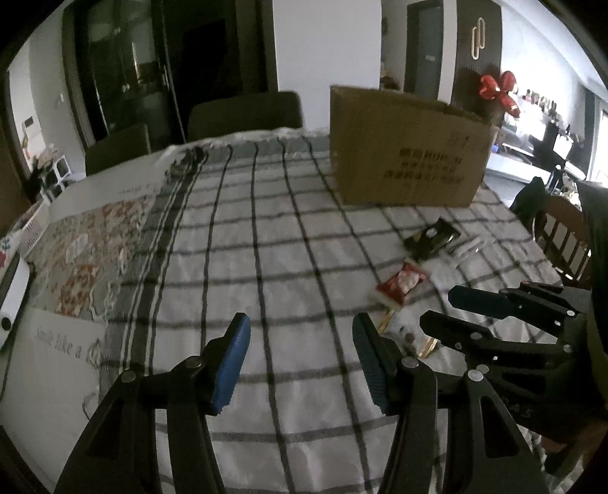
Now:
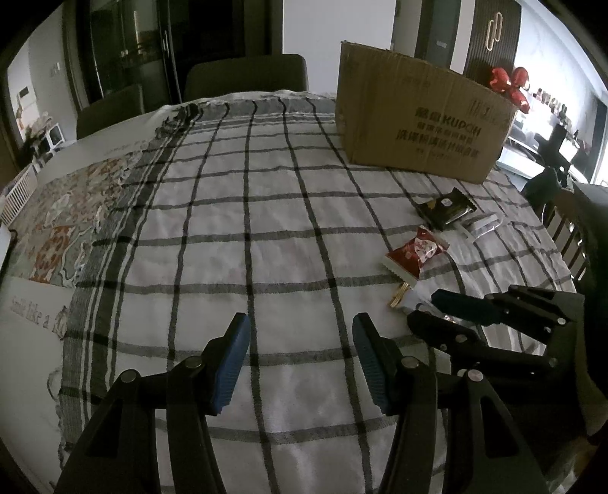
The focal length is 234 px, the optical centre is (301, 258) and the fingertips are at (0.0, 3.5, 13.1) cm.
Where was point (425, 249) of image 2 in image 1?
[408, 280]
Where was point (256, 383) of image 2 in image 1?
[273, 396]
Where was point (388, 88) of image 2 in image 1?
[372, 134]
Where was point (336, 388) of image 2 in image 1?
[336, 398]
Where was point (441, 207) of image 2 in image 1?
[426, 239]
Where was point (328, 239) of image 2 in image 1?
[325, 278]
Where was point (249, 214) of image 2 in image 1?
[259, 258]
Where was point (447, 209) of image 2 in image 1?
[431, 239]
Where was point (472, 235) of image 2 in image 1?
[455, 261]
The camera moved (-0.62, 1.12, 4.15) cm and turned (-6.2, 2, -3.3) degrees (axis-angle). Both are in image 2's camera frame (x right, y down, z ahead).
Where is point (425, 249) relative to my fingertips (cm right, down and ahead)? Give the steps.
Match in image 1: (408, 280)
Lens distortion: too large to triangulate
Depth ≈ 17.1 cm
Right of the camera ≈ 10.0 cm
Down from the camera ≈ -0.8 cm
From the fingertips = (right, down, depth) - fingertips = (10.0, -0.8, 17.1) - (0.0, 3.5, 13.1) = (10.0, -4.3, 4.0) cm
Between the fingers? no
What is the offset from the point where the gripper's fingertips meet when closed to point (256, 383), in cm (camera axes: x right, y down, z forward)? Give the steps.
Match in image 1: (273, 396)
Lens distortion: too large to triangulate
Depth ≈ 12.8 cm
Right of the camera ≈ -2.8 cm
Down from the camera ≈ 7.7 cm
From the fingertips = (right, down, depth) - fingertips = (-2.8, 7.7, 12.8) - (0.0, 3.5, 13.1) = (-2.8, 4.2, -0.3) cm
Between the fingers? no
